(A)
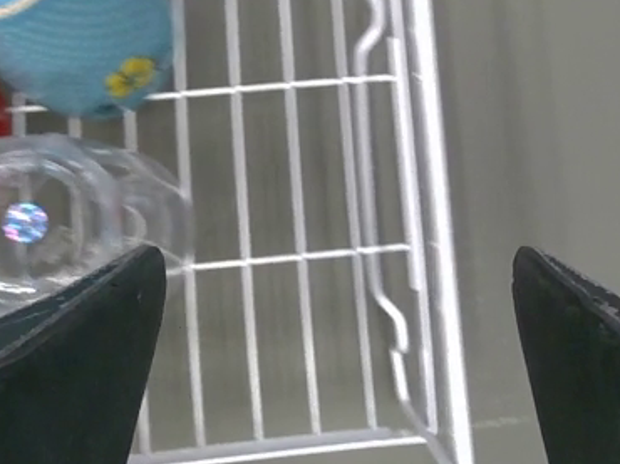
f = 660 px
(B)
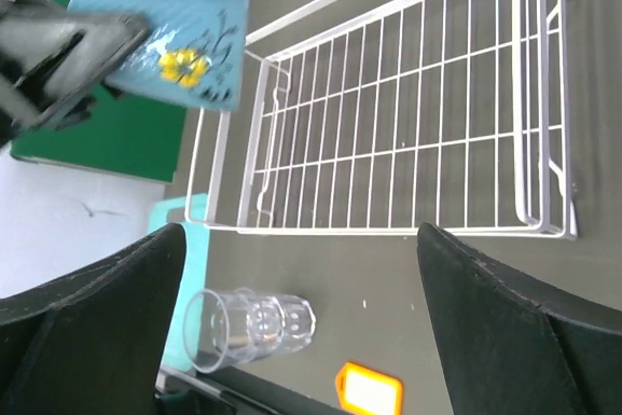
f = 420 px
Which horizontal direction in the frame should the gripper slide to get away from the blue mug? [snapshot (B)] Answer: Right.
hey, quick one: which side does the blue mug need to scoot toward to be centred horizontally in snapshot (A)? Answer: Right.
